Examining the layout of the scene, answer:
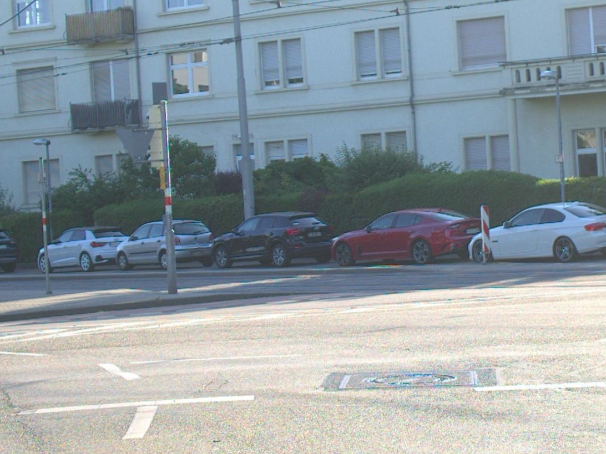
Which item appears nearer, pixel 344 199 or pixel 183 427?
pixel 183 427

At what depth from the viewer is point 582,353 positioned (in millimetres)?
15931

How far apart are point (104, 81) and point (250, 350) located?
207 ft

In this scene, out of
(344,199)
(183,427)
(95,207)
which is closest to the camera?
(183,427)

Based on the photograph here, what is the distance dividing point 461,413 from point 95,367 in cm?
502

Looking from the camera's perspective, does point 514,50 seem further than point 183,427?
Yes

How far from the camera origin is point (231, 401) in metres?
13.1

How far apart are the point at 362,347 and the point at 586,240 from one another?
92.1 ft

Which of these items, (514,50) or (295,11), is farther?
(295,11)

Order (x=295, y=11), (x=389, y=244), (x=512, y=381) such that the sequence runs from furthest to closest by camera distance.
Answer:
(x=295, y=11)
(x=389, y=244)
(x=512, y=381)

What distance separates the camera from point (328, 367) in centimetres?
1542

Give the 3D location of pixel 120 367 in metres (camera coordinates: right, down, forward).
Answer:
(-1.55, 1.19, 16.28)

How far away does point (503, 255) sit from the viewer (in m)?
40.7

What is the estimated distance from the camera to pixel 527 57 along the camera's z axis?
6933 cm

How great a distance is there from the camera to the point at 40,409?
13.7 metres

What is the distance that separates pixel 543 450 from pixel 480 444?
408 mm

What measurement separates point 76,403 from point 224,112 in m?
63.3

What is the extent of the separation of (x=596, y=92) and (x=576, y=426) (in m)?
57.4

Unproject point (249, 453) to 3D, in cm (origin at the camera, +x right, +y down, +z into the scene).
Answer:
(-30, 127, 1077)

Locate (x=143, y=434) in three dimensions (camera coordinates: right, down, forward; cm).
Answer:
(-99, 127, 1182)

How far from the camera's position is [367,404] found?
1280 cm

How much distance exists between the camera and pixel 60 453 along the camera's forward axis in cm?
1124

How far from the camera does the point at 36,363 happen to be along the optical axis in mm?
17138
